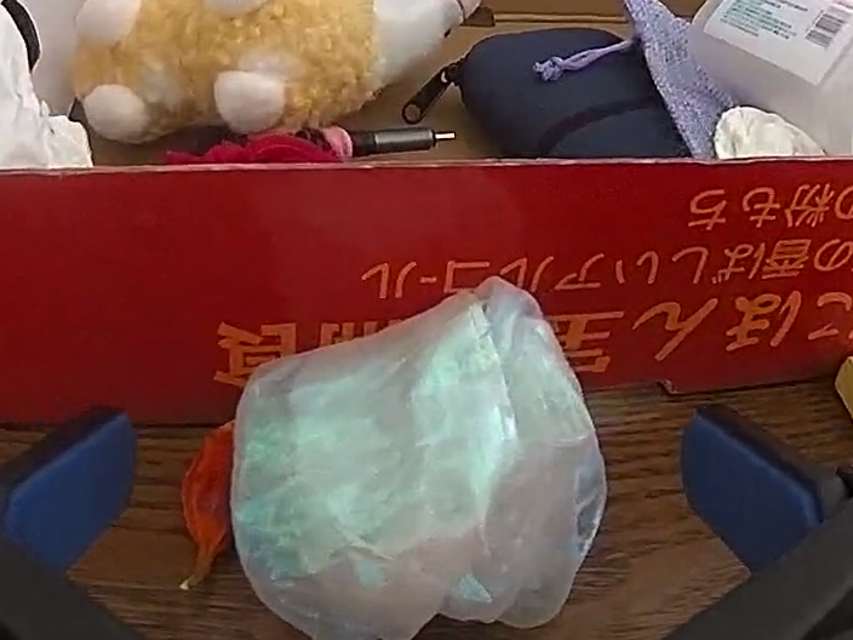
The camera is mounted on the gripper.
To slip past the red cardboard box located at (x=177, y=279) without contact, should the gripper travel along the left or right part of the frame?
Right.

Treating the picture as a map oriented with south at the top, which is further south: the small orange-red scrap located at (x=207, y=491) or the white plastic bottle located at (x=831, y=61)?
The white plastic bottle.

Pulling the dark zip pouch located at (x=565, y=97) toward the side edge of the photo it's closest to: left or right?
Right.

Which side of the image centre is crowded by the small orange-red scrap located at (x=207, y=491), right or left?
Left.

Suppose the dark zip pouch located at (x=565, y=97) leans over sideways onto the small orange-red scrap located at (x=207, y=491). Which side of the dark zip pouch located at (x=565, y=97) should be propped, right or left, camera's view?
Left.

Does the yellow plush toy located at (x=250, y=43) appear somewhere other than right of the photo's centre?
Yes.

